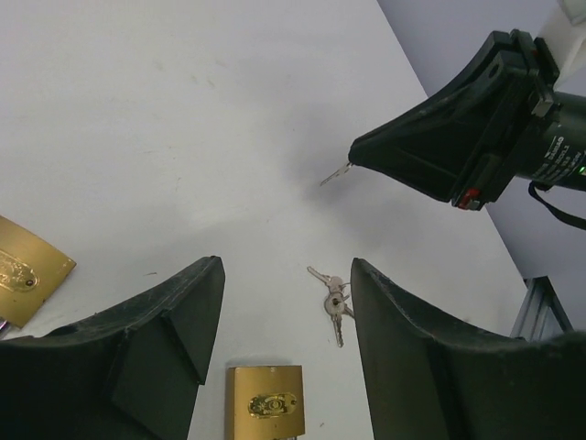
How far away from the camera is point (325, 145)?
1.302 feet

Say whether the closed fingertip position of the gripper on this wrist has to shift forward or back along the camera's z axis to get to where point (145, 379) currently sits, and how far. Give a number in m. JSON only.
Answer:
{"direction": "back", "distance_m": 0.074}

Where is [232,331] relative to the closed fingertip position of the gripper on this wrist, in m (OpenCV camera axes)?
(-0.041, 0.059, 0.100)

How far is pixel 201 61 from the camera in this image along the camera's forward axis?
0.320 metres

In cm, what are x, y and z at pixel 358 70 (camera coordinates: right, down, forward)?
(8.8, -22.0, 51.3)

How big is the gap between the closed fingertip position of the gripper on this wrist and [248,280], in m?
0.130

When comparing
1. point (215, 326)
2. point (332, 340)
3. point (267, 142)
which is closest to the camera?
point (215, 326)

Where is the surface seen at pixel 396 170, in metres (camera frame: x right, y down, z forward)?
(0.073, -0.038, 0.262)

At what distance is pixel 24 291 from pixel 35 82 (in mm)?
135

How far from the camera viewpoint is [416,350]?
65 mm

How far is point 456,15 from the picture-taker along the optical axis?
0.648 meters

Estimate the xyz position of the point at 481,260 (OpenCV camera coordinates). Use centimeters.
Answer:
(28.8, 5.8, 55.7)

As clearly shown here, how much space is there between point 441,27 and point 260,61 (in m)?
0.474

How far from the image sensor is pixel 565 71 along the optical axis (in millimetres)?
184

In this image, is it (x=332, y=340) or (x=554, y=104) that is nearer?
(x=554, y=104)

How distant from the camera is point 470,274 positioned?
1.694 ft

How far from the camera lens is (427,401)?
0.200 ft

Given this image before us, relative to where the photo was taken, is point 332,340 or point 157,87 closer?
point 157,87

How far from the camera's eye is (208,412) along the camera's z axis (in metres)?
0.221

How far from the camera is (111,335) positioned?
2.68 inches

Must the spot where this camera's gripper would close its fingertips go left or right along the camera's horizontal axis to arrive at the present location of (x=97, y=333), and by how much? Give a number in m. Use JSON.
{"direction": "left", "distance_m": 0.034}

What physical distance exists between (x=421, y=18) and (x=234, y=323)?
0.700 meters

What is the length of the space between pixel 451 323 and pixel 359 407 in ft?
0.839

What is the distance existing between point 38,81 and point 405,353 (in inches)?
10.46

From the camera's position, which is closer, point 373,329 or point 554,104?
point 373,329

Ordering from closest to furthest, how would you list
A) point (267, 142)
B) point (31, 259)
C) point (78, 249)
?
point (31, 259) → point (78, 249) → point (267, 142)

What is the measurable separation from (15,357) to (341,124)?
1.389ft
